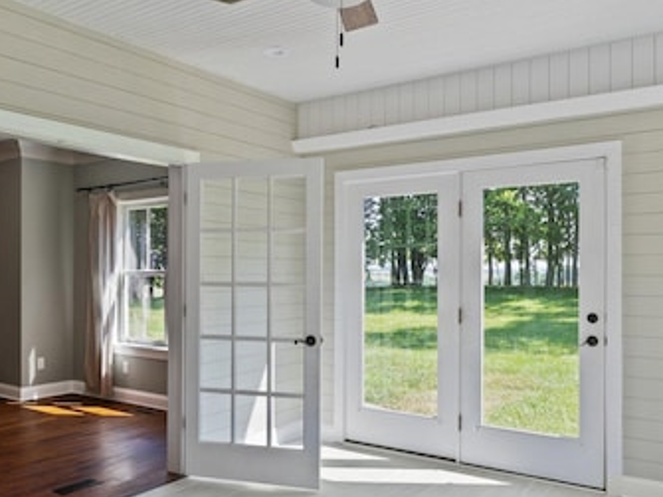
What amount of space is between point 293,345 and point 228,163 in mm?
1247

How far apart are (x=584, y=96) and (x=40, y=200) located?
546 centimetres

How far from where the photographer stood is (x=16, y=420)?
5668mm

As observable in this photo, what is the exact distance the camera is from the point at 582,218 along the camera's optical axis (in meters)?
4.14

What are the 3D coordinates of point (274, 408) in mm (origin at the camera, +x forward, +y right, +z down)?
(4143, -372, 1031)

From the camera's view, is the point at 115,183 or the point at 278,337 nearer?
the point at 278,337

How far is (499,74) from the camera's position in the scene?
176 inches

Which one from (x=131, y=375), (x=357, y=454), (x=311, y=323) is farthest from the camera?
(x=131, y=375)

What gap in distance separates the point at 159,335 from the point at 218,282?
2653mm

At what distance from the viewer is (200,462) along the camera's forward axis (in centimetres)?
413

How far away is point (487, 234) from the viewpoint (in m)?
4.47

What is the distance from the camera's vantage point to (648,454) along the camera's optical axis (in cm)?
389

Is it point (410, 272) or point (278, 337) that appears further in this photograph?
point (410, 272)

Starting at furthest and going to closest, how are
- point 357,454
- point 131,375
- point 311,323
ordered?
point 131,375 > point 357,454 > point 311,323

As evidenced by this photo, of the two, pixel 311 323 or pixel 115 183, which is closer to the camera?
pixel 311 323

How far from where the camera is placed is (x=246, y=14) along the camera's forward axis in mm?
3579

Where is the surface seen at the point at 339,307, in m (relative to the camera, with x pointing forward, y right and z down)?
(5.11, 0.05, 0.47)

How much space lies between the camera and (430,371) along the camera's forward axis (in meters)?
4.72

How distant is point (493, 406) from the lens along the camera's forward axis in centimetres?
442

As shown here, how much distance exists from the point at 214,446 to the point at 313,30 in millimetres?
2601

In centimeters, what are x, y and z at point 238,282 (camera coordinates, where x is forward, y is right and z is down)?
(420, -61, 22)

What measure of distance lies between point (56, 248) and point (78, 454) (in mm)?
3087

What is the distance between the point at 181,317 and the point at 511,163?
2376mm
